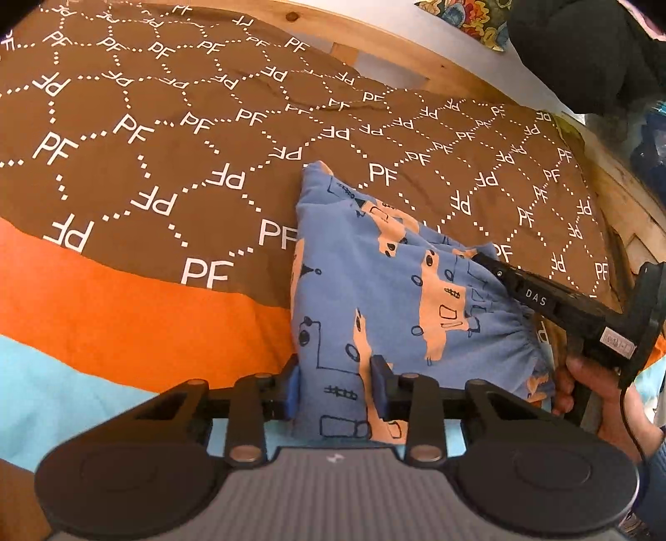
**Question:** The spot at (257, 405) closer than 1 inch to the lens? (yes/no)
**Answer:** No.

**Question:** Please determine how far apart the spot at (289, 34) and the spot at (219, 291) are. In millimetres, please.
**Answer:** About 432 millimetres apart.

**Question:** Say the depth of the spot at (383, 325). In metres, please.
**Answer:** Approximately 0.175 metres.

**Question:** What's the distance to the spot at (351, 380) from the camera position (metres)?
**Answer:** I'd estimate 0.137 metres.

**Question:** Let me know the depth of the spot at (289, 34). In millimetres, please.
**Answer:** Around 363 millimetres.

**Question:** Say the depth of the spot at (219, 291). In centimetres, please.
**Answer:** The depth is 18.1 centimetres.

